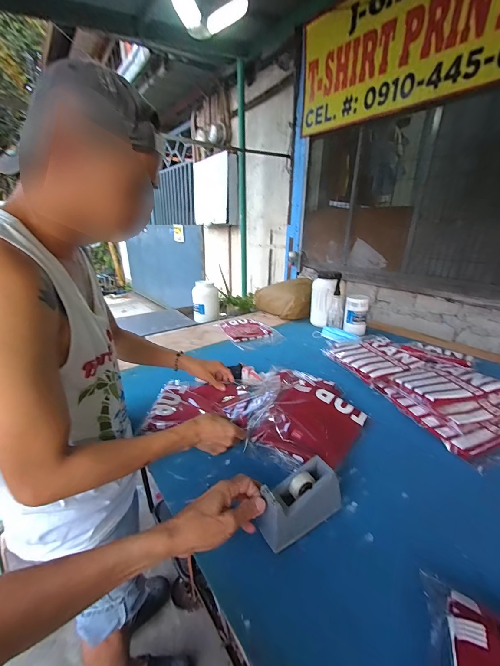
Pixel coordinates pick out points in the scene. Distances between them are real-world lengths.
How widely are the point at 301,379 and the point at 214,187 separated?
2.41 metres

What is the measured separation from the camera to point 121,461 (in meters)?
0.43

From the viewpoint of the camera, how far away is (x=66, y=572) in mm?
292

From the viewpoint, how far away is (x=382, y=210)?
4.943 feet

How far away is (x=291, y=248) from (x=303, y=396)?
58.24 inches

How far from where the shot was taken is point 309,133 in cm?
166.8

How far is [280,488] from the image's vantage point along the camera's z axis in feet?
1.42

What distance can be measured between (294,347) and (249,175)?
1.79 meters

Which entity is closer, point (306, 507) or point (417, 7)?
point (306, 507)

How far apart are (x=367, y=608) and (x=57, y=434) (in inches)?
18.77

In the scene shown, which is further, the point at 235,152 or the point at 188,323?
the point at 235,152

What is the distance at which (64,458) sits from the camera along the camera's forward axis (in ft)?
1.24

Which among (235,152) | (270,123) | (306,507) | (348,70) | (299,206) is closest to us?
(306,507)

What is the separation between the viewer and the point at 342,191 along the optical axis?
2.21 m

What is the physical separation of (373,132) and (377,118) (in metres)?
0.06

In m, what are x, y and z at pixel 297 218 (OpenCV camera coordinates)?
(0.332, -0.794, 1.853)

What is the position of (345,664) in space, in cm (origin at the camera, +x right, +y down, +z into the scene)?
(11.2, 38.9, 31.4)

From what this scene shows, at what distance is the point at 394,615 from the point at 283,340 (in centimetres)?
88.2

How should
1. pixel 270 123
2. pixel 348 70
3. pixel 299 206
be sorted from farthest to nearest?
pixel 270 123 → pixel 299 206 → pixel 348 70

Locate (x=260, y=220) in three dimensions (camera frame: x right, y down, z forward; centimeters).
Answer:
(8.8, -97.1, 231.7)

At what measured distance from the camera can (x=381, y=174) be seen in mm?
1453

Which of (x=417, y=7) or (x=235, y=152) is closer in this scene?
(x=417, y=7)

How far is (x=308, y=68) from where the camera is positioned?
1.56 metres
